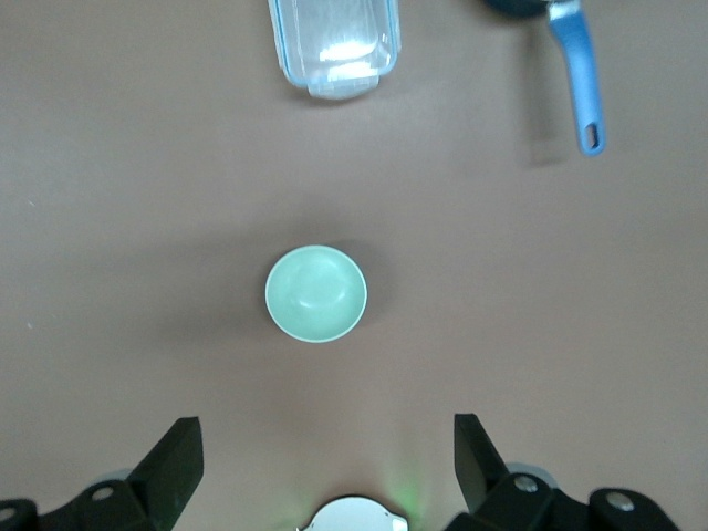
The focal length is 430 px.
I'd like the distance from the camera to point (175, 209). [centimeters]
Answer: 57.9
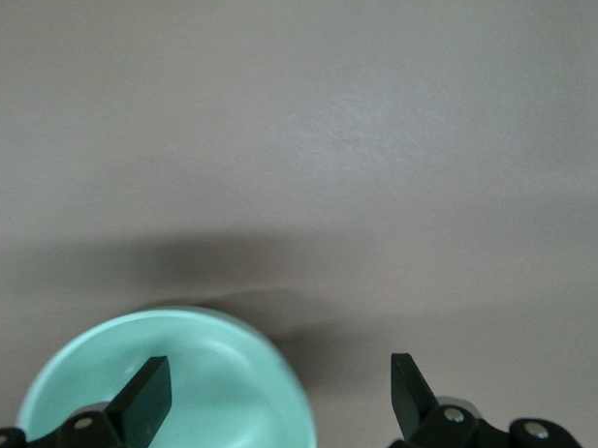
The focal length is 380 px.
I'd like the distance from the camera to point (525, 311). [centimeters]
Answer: 21.8
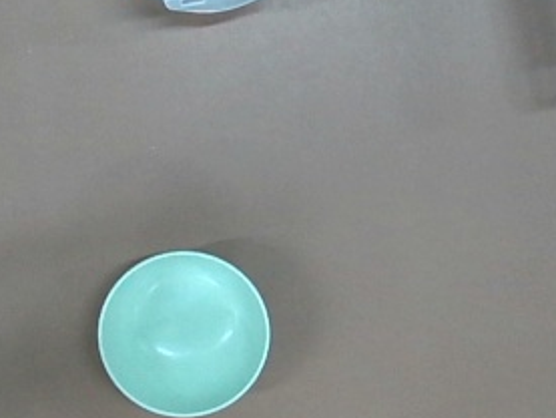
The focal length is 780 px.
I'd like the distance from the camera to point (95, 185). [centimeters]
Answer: 63.6
